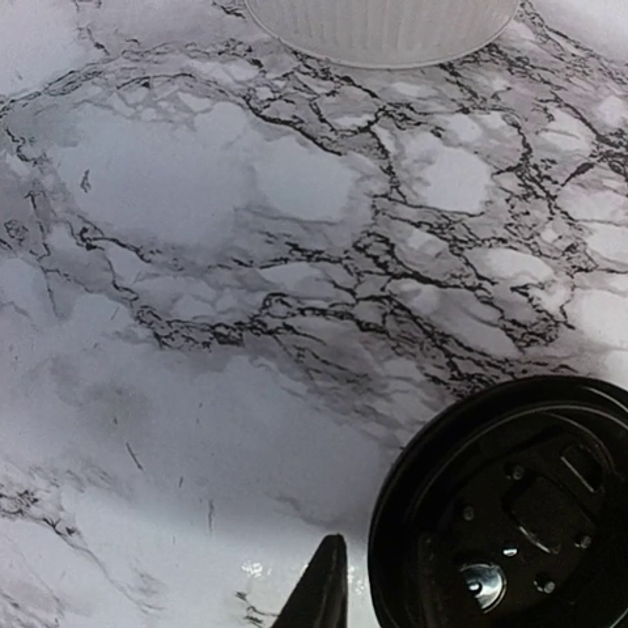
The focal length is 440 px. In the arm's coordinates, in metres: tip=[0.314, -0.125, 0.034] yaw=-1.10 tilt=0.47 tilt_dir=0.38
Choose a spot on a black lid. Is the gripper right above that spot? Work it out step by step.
Black lid: at (531, 509)
Going straight down, the gripper lands at: (381, 546)
Offset right in the picture ~ 0.038 m
Offset up in the picture ~ 0.005 m
Picture right, in the arm's axes = (cos(yaw), sin(yaw)) = (cos(-1.10), sin(-1.10)) = (0.454, -0.891)
Picture up, in the arm's axes = (-sin(yaw), cos(yaw)) = (0.891, 0.454)
Move = offset right * picture right + offset up * picture up = 0.038 * (0.454, -0.891) + 0.005 * (0.891, 0.454) = (0.022, -0.032) m
Goal = tip + move = (0.314, -0.125) + (0.022, -0.032) = (0.336, -0.157) m
Distance to move = sqrt(0.022**2 + (-0.032)**2) = 0.039 m
Lined up (within 0.02 m)? 0.039 >= 0.02, so no
